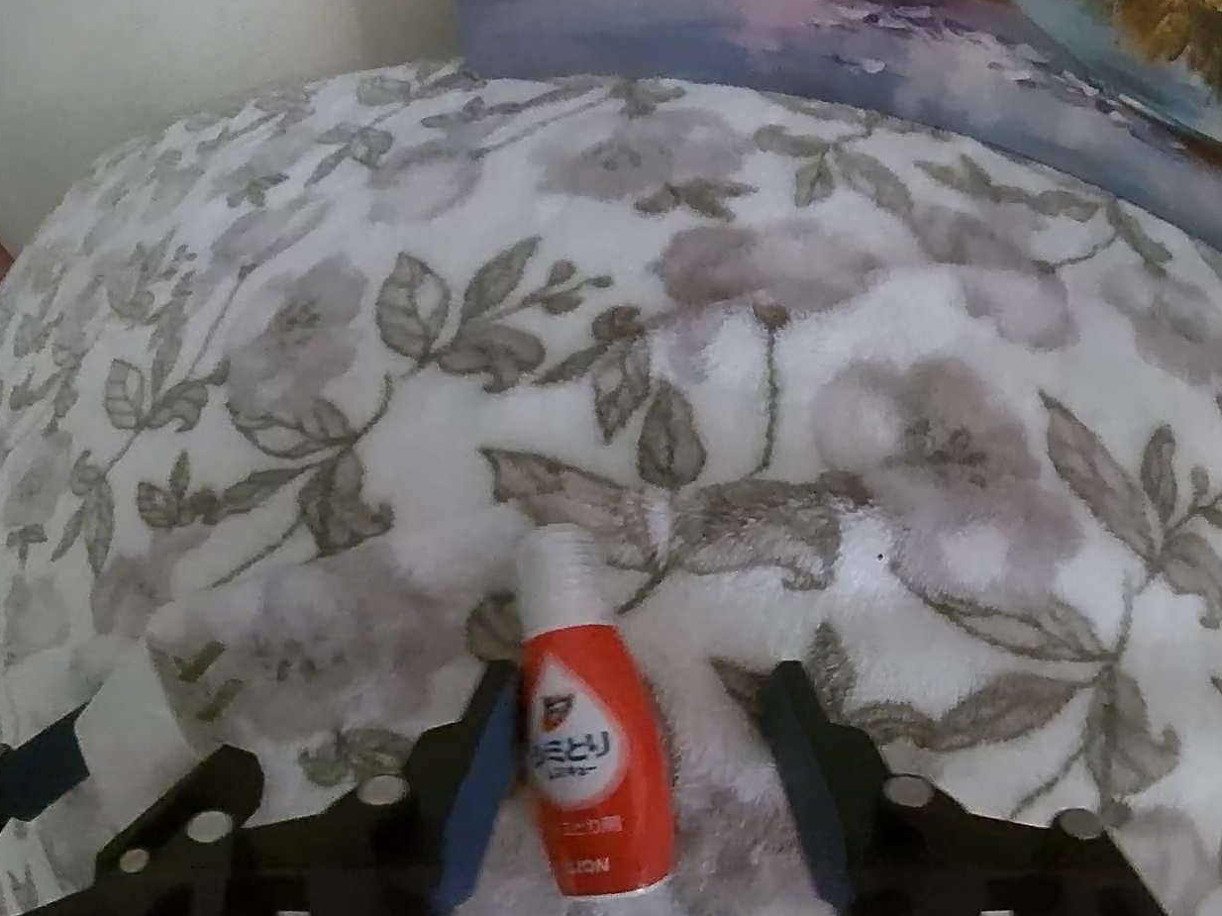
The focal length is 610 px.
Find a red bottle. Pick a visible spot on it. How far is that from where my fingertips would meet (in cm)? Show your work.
Where the fingertips would meet: at (642, 681), depth ≈ 12.9 cm
Red bottle: at (596, 757), depth ≈ 10.4 cm
Ahead = object depth - fingertip depth = 10.4 - 12.9 = -2.5 cm
Right of the fingertips ≈ -0.9 cm
Down from the fingertips ≈ 0.8 cm
Total distance = √(ahead² + right² + down²) = √((-2.5)² + (-0.9)² + 0.8²) = 2.8 cm
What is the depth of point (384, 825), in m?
0.070
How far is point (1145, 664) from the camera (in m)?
0.111
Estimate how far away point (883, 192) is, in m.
0.177
